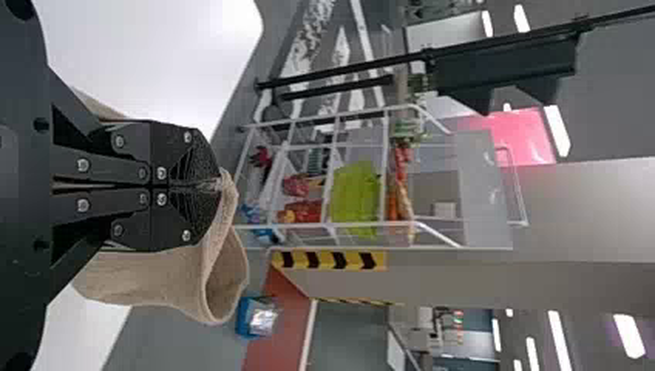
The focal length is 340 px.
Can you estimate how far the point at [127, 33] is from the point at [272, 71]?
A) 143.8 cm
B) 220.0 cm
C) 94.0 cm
B
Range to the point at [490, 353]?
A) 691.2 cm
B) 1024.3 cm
B
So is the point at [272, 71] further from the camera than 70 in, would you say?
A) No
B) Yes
B
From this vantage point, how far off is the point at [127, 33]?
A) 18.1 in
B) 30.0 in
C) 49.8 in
A
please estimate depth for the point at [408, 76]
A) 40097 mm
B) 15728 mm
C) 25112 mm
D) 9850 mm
D
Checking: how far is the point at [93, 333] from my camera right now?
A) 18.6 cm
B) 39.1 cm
B
